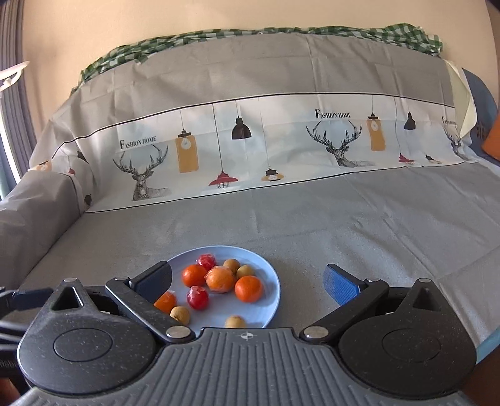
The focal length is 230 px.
Which way does the orange at (249, 289) have to go in the picture to reach the green patterned cloth at (118, 55)? Up or down? Up
If the robot picked up the small round olive-brown fruit at (233, 264) and set it down at the green patterned cloth at (118, 55), would the object move farther from the camera or closer to the camera? Farther
Imagine someone sliding the green patterned cloth at (118, 55) over to the small round olive-brown fruit at (233, 264). Right or left, in the image? Right
